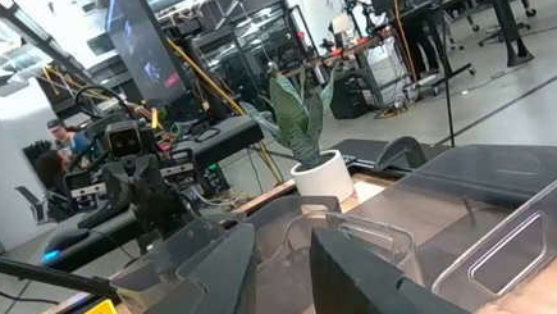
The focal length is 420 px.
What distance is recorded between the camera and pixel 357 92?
15.412ft

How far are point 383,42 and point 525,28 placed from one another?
1.963 metres

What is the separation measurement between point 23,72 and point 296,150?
475.3 cm

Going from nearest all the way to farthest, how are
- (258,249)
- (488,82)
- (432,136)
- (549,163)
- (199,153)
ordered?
(549,163), (258,249), (199,153), (432,136), (488,82)

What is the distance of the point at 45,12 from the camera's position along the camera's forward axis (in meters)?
3.855

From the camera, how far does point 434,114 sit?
3.691 meters

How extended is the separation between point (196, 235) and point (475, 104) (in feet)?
11.172

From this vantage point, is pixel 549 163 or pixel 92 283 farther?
pixel 92 283

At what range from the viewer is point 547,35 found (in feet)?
15.180

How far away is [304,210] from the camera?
58.0 cm

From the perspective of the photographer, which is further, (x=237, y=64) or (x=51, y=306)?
(x=237, y=64)

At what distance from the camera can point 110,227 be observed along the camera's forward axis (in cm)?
102.1

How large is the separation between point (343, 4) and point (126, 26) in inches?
162.63

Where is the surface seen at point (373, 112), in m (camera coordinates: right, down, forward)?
(1.043, -0.496, 4.726)

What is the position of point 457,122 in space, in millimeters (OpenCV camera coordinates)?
(1369, -263, 3293)

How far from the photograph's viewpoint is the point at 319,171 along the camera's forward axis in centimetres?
69.6

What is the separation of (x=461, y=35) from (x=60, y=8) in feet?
15.505

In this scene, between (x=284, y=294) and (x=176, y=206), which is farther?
(x=176, y=206)

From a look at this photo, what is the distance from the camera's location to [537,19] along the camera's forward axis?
4.978m

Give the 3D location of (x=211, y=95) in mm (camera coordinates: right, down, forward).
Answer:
(-242, -220, 1488)

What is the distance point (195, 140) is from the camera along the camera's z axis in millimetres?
1221

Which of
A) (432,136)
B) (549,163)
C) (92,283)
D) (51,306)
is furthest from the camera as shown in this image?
(432,136)

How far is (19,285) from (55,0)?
3967 mm
